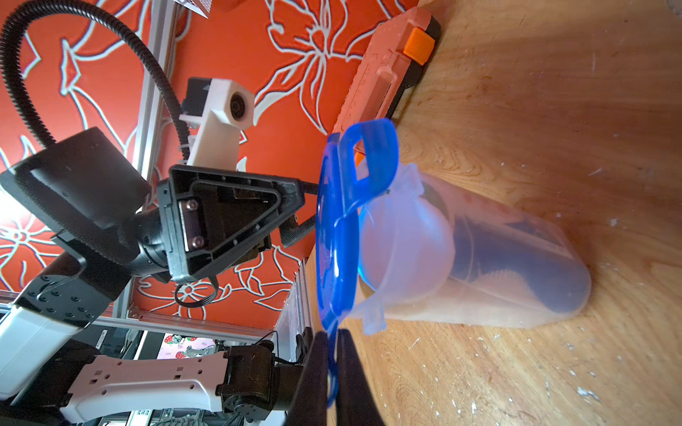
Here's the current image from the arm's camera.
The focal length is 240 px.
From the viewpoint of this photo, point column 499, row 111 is 9.2 inches away.
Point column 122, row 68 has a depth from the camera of 18.2 inches.
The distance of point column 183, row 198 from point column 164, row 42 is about 18.2 inches.
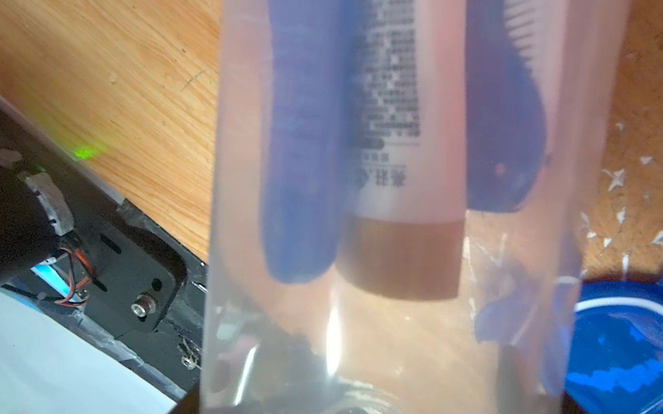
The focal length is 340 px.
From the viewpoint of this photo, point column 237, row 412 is 3.8 inches away.
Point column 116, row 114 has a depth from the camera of 7.3 inches.
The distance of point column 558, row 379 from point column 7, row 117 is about 12.6 inches.
